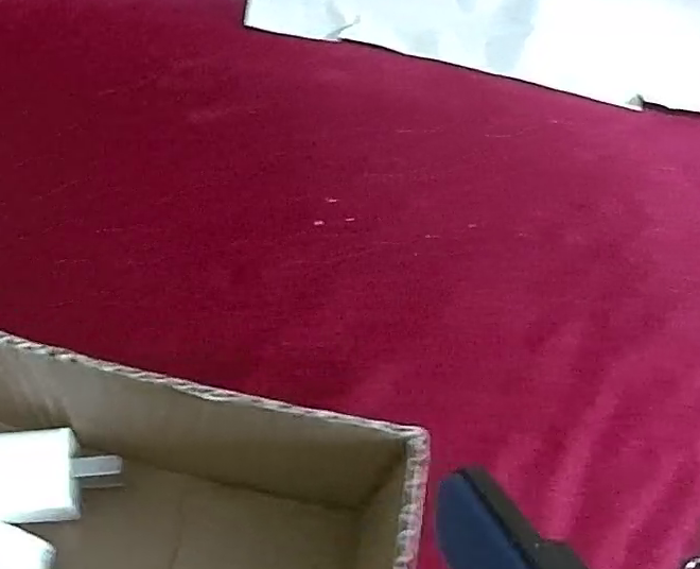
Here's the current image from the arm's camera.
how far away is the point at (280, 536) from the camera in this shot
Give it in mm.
Roughly 199 millimeters.
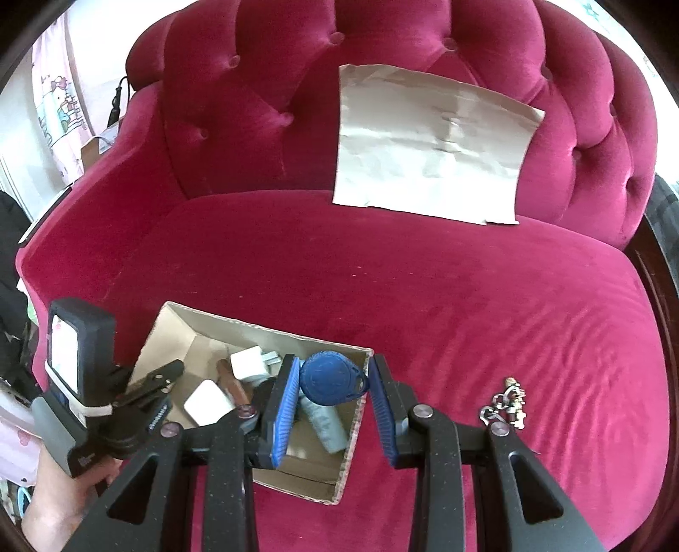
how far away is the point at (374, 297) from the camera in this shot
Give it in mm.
Roughly 292 millimeters.
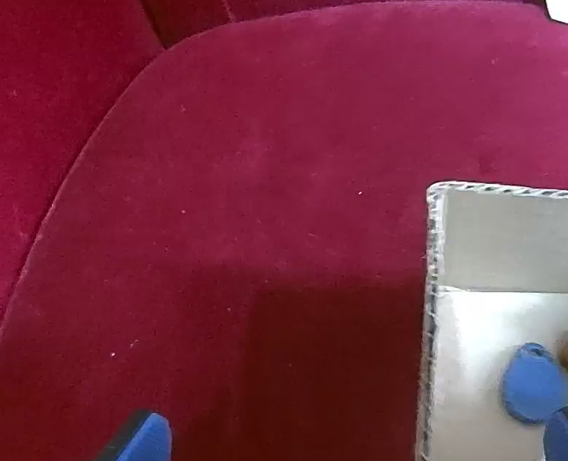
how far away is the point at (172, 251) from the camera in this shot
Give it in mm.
Roughly 256 millimeters.
